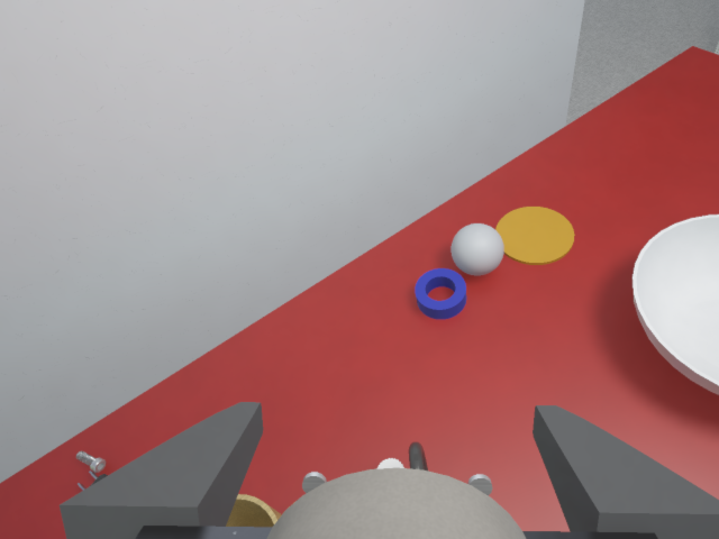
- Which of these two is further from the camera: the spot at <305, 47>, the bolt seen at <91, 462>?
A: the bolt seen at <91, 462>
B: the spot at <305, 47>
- B
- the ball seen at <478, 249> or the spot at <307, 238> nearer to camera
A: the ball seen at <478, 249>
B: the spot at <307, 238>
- A
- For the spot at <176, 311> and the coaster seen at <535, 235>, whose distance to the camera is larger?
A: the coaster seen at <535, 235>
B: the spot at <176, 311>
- B
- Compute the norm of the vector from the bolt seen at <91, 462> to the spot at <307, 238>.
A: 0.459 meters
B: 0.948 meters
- A
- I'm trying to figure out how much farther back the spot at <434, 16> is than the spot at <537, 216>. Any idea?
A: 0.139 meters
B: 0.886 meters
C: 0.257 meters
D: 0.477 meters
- A
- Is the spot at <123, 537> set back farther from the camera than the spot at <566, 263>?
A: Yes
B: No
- B
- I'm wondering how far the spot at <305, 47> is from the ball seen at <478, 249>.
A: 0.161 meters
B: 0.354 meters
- B
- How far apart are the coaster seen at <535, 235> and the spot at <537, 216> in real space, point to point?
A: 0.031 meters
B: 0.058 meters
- A
